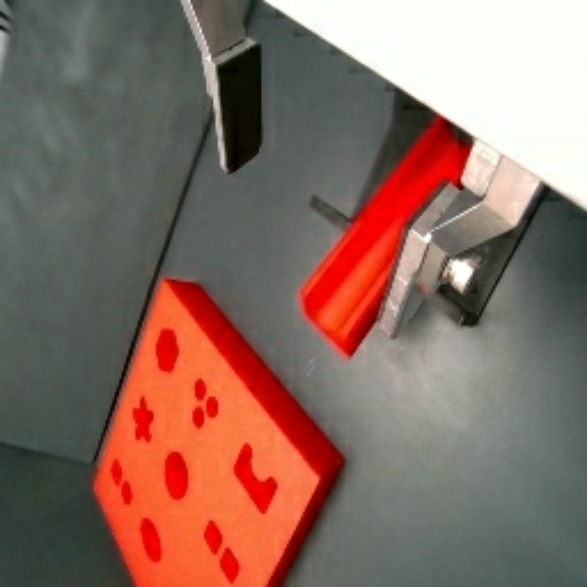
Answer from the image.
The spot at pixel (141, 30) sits 380 millimeters from the camera.
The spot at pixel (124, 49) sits 383 millimeters from the camera.
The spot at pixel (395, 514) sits 291 millimeters from the camera.
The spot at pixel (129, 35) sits 380 millimeters from the camera.
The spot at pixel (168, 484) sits 371 millimeters from the camera.
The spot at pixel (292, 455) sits 289 millimeters from the camera.
